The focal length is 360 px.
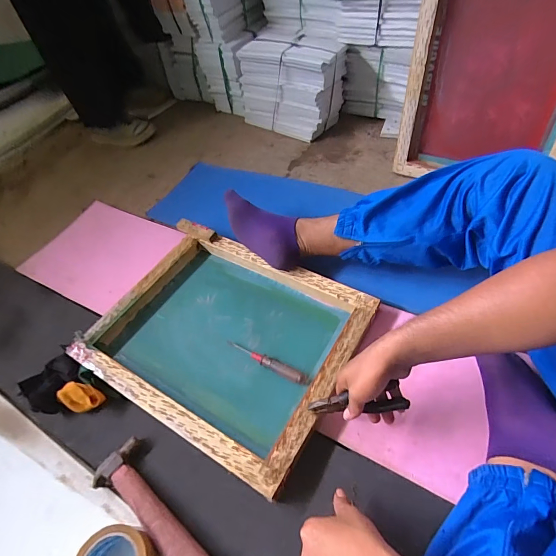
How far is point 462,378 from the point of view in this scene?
584 mm

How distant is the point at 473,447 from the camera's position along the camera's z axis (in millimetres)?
529

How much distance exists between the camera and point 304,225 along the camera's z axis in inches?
28.78

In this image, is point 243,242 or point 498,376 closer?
point 498,376

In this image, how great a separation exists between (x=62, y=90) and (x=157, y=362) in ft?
3.315

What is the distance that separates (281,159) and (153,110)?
1.797 feet

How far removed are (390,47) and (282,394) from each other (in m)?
0.918

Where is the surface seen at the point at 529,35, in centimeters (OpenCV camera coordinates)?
(52.2, -50.2, 70.6)

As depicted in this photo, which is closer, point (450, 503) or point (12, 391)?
point (450, 503)

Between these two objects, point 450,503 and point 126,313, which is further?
point 126,313

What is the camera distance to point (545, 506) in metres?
0.414

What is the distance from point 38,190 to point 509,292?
3.882 ft

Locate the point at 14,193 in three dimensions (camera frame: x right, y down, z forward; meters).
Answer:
(-0.768, -0.248, 1.102)

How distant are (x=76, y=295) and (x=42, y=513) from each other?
0.414 meters

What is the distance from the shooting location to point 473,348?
1.364ft

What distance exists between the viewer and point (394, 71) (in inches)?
38.34

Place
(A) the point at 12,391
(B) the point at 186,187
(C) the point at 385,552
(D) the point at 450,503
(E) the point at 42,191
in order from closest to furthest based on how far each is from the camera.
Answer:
(C) the point at 385,552
(D) the point at 450,503
(A) the point at 12,391
(B) the point at 186,187
(E) the point at 42,191

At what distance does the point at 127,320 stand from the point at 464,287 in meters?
0.673

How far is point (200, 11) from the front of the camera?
3.427 ft

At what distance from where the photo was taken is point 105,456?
2.013 feet

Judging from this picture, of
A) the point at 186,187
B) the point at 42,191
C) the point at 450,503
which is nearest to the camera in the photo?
the point at 450,503

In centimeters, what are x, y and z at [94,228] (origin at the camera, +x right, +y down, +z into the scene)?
(-46.5, -12.7, 95.0)

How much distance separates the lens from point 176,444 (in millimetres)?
614
